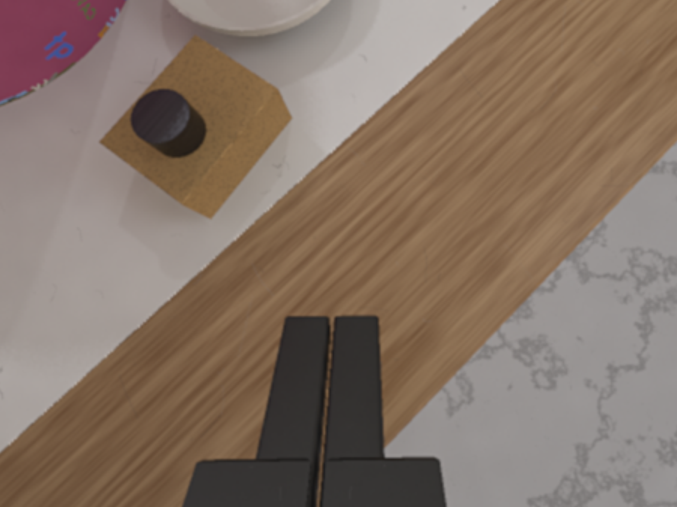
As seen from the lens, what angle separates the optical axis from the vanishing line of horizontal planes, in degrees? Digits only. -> 80
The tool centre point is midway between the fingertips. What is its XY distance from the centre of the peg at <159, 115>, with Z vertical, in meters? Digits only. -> 0.103
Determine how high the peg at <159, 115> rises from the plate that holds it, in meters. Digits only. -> 0.015
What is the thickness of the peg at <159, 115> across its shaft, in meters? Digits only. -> 0.023
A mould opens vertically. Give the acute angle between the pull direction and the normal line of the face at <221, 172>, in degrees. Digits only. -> 90
